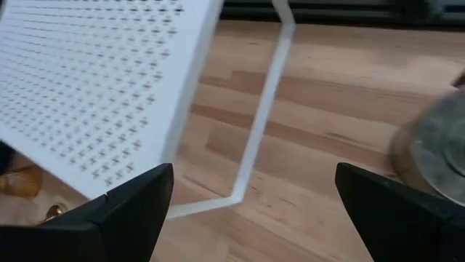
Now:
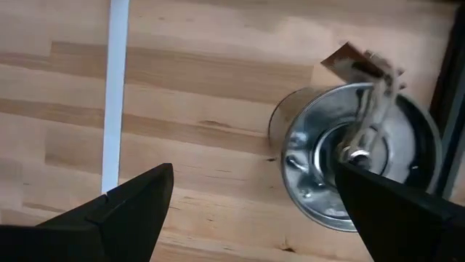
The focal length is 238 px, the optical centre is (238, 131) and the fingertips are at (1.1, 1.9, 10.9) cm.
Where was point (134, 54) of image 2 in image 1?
[285, 80]
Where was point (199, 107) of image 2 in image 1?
[328, 122]
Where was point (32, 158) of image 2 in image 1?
[197, 144]
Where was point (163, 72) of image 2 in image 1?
[304, 94]
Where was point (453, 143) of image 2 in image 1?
out of view
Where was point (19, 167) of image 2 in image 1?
[188, 150]
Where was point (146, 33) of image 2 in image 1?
[297, 67]
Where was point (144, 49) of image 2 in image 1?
[294, 78]
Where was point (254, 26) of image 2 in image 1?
[386, 63]
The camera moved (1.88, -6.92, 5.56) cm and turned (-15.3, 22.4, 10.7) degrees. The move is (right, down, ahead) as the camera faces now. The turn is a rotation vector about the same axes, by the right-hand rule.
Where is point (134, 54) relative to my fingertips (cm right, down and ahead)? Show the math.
Match in image 1: (285, 80)
Lens distortion: small
Without the rotation = (285, 80) rotated by (15.3, -22.4, -10.7) degrees = (173, 7)
Disparity in y = 7 − 54 = -47 px
Pixels from centre = 7 − 131 = -124 px
Depth = (focal length × move down − pixels from centre × move ahead) ÷ disparity = (238 × (-6.92) − (-124) × 5.56) ÷ (-47) = (-1646.96 − (-689.44)) ÷ (-47) = -957.52 ÷ (-47) = 20.4 cm
Right of the camera = (x − centre x) × depth ÷ focal length = (134 − 238) × 20.4 ÷ 238 = -8.9 cm
Down from the camera = (y − centre y) × depth ÷ focal length = (54 − 131) × 20.4 ÷ 238 = -6.6 cm
From the fingertips = (right, down, depth) − fingertips = (-8.9, -6.6, 20.4) − (1.1, 1.9, 10.9) = (-10.0, -8.5, 9.5) cm
Between the fingers? no
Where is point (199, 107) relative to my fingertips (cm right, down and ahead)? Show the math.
Match in image 1: (328, 122)
Lens distortion: small
Without the rotation = (328, 122) rotated by (15.3, -22.4, -10.7) degrees = (224, 50)
Disparity in y = 50 − 107 = -57 px
Pixels from centre = 50 − 131 = -81 px
Depth = (focal length × move down − pixels from centre × move ahead) ÷ disparity = (238 × (-6.92) − (-81) × 5.56) ÷ (-57) = (-1646.96 − (-450.36)) ÷ (-57) = -1196.6 ÷ (-57) = 21.0 cm
Right of the camera = (x − centre x) × depth ÷ focal length = (199 − 238) × 21.0 ÷ 238 = -3.4 cm
Down from the camera = (y − centre y) × depth ÷ focal length = (107 − 131) × 21.0 ÷ 238 = -2.1 cm
From the fingertips = (right, down, depth) − fingertips = (-3.4, -2.1, 21.0) − (1.1, 1.9, 10.9) = (-4.5, -4.0, 10.1) cm
Between the fingers? no
